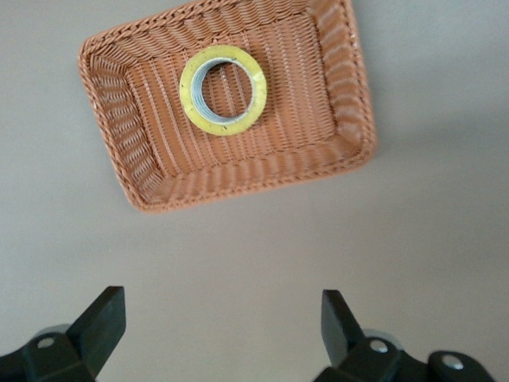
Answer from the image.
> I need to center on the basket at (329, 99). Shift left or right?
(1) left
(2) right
2
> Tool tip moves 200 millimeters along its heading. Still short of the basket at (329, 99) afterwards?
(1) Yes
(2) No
1
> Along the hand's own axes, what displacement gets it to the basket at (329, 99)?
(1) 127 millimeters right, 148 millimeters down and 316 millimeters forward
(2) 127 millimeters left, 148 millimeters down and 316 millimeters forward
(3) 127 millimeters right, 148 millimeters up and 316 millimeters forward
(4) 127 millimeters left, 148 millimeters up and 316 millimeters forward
3
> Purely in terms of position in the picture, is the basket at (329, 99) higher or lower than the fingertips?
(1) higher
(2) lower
1
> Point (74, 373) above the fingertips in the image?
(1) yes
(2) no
2
